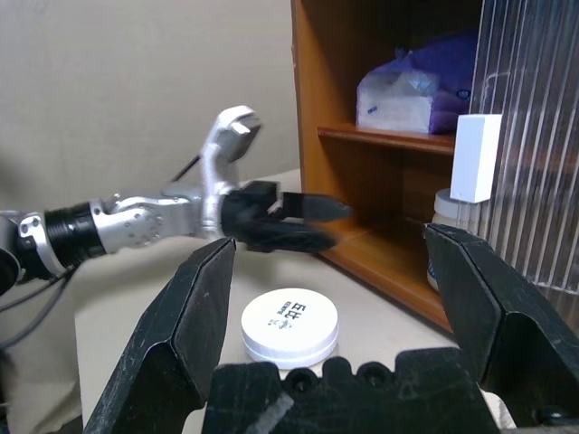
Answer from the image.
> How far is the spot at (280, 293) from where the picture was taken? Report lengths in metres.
Roughly 0.211m.
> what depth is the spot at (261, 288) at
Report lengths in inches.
Roughly 15.2in.
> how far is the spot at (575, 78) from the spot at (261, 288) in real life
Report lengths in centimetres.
Roughly 30.9cm.
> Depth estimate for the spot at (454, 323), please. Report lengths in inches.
Roughly 3.5in.
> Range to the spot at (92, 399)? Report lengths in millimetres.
Roughly 238mm.
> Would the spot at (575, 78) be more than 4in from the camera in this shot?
Yes.
